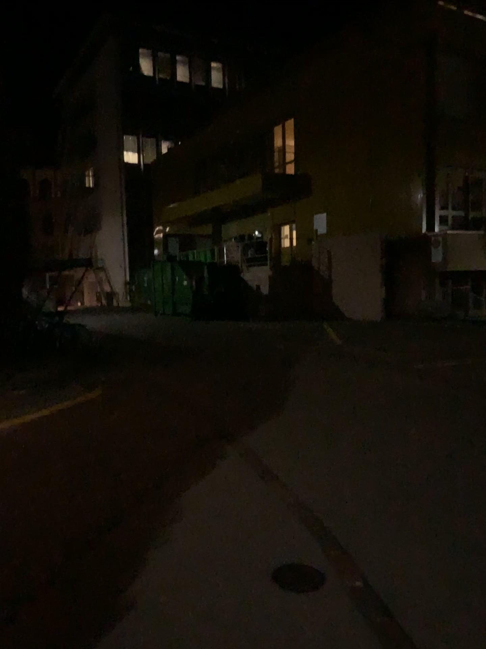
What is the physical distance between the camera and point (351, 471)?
13.7 ft

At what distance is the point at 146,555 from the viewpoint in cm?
290

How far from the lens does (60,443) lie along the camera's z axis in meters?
4.91

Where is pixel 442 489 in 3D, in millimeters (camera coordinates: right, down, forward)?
(1421, 1213, 3822)

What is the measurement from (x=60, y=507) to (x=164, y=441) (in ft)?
5.03

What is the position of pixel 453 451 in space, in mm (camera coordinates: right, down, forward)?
(1794, 1136, 4594)

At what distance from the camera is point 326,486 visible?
3.88 meters

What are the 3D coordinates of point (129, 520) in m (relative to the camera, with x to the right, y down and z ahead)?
(-0.70, 1.25, 3.33)

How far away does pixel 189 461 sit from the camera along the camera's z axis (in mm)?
4410

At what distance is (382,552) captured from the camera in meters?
2.94

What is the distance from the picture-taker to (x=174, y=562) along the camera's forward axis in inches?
111

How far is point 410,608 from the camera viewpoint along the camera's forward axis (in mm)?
2453

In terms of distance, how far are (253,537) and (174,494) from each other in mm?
807

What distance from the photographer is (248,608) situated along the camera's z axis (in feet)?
8.06
